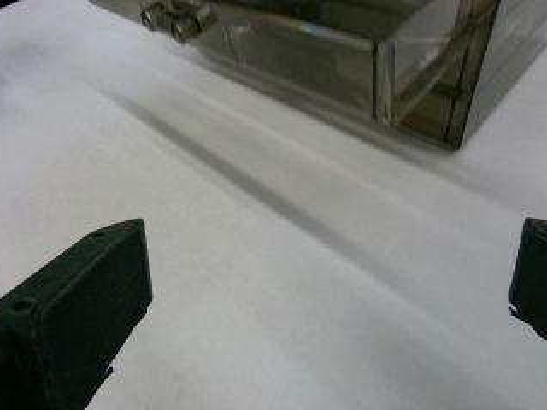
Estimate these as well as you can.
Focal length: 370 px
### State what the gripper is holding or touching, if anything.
The gripper isn't holding anything; its jaws are open and apart.

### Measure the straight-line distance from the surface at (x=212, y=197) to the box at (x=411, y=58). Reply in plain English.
0.132m or so.

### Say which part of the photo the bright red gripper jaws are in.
The jaws are black, not red, and are at the left and right edges.

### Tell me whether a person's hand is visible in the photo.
No, no hand is visible.

